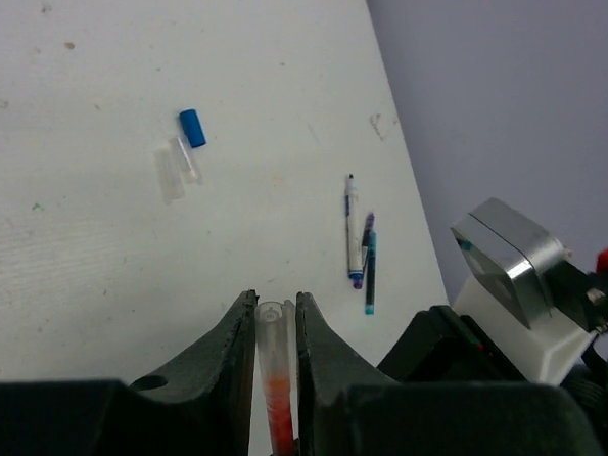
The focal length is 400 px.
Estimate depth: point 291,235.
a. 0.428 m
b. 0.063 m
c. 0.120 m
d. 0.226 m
a. 0.428 m
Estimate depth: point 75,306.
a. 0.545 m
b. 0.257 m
b. 0.257 m
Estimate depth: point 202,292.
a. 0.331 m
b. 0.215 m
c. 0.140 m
a. 0.331 m
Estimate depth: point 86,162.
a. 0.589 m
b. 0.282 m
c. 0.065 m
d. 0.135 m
b. 0.282 m
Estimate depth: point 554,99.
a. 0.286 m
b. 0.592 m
b. 0.592 m
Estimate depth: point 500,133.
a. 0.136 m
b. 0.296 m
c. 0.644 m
c. 0.644 m
